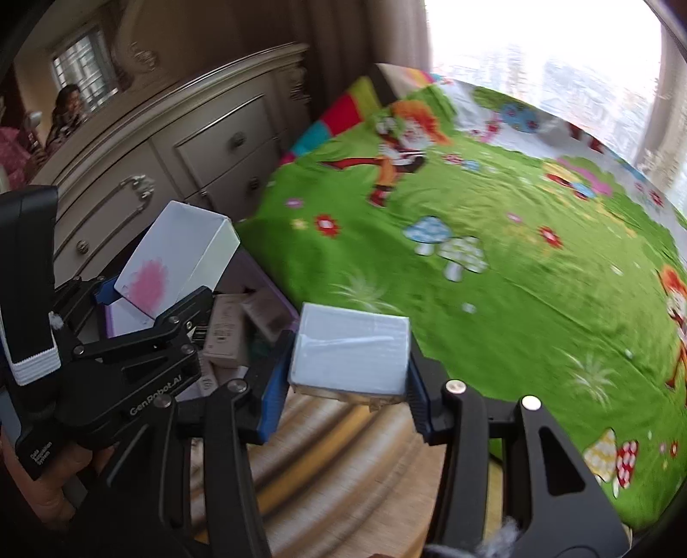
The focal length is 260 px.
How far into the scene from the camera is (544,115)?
0.40 meters

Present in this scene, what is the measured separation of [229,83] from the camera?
35.2 cm

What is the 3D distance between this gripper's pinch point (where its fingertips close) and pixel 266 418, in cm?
6.7

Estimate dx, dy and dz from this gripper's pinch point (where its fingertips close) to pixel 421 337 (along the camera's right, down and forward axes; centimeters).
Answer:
(6.4, 2.5, 9.1)

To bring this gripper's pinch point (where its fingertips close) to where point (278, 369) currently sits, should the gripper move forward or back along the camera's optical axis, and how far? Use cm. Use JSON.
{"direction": "back", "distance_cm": 4.1}

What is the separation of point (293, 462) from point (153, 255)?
16.7cm

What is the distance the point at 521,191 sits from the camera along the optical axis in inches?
12.72

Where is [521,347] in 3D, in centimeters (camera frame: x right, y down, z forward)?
(16.1, 7.5, 19.8)

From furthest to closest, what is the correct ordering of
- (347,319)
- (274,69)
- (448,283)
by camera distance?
(274,69) → (448,283) → (347,319)

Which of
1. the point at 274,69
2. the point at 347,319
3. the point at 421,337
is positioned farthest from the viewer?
the point at 274,69

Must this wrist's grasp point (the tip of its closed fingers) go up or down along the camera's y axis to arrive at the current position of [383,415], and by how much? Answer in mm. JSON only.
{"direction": "down", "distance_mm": 69}

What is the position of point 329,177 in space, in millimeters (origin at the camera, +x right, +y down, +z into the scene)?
(-23, -118, 334)

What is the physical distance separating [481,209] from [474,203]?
0.01 metres

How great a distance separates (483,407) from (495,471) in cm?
15.2

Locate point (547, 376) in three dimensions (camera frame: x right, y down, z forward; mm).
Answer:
(184, 100, 175)

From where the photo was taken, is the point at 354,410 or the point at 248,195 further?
the point at 248,195

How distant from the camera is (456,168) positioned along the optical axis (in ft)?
1.21

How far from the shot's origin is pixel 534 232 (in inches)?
10.79

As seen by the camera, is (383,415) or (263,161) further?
(263,161)

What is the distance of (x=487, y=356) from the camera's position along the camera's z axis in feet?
0.65

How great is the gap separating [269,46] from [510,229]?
0.70 metres

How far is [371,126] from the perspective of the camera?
387 mm

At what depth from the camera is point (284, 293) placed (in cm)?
26.6

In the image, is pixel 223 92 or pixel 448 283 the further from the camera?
pixel 223 92

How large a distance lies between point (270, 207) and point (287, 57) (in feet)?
1.19

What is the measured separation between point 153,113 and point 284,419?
1.462 feet

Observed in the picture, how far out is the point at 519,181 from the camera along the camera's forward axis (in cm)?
33.7
